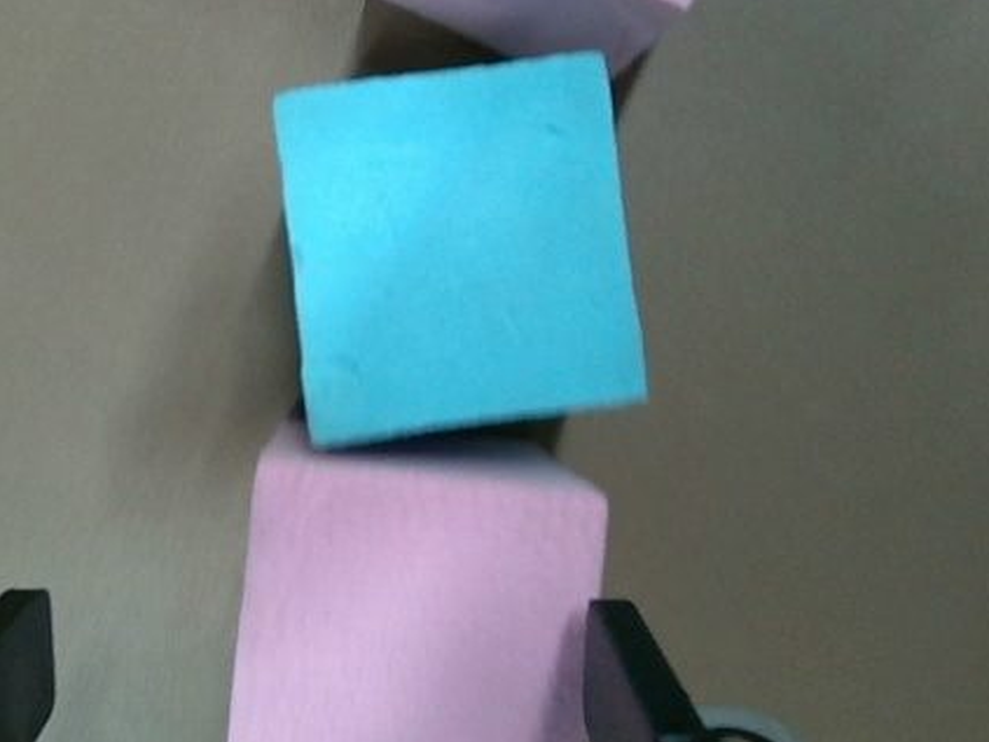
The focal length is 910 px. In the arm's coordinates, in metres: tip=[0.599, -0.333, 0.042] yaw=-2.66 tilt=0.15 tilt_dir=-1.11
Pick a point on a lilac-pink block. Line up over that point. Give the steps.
Lilac-pink block: pixel (424, 574)
Spot straight below the gripper: (319, 645)
Error right in the picture ~ 0.019 m
Error up in the picture ~ 0.015 m
Picture right, in the arm's axes = (cos(yaw), sin(yaw)) = (cos(-2.66), sin(-2.66)) = (-0.886, -0.463)
Picture up, in the arm's axes = (-sin(yaw), cos(yaw)) = (0.463, -0.886)
Move = error right * picture right + error up * picture up = 0.019 * (-0.886, -0.463) + 0.015 * (0.463, -0.886) = (-0.010, -0.022) m
Goal = tip + move = (0.599, -0.333) + (-0.010, -0.022) = (0.589, -0.355) m
Distance to move = sqrt((-0.010)**2 + (-0.022)**2) = 0.024 m
Already lined up (within 0.02 m)? 0.024 >= 0.02, so no
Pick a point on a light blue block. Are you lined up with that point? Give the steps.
Light blue block: pixel (454, 204)
Spot straight below the gripper: (319, 645)
Error right in the picture ~ 0.026 m
Error up in the picture ~ 0.078 m
Picture right, in the arm's axes = (cos(yaw), sin(yaw)) = (cos(-2.66), sin(-2.66)) = (-0.886, -0.463)
Picture up, in the arm's axes = (-sin(yaw), cos(yaw)) = (0.463, -0.886)
Move = error right * picture right + error up * picture up = 0.026 * (-0.886, -0.463) + 0.078 * (0.463, -0.886) = (0.013, -0.081) m
Goal = tip + move = (0.599, -0.333) + (0.013, -0.081) = (0.612, -0.414) m
Distance to move = sqrt(0.013**2 + (-0.081)**2) = 0.082 m
Lined up (within 0.02 m)? 0.082 >= 0.02, so no
